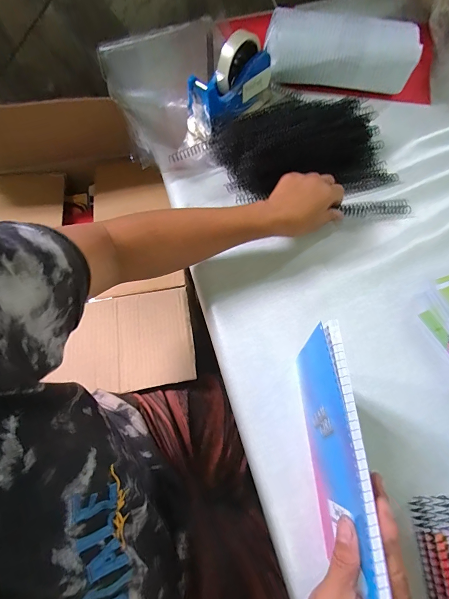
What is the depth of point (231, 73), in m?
0.488
